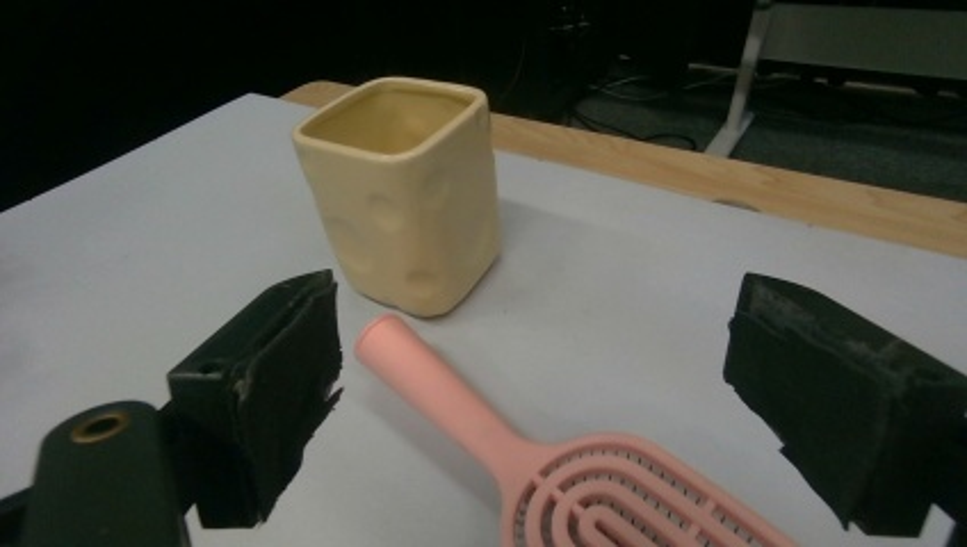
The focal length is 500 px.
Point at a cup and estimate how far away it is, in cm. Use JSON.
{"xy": [402, 188], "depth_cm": 22.6}
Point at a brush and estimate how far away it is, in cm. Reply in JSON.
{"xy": [537, 456], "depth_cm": 19.9}
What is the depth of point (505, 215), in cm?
36.3
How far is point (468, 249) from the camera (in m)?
0.280
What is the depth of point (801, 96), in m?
1.743
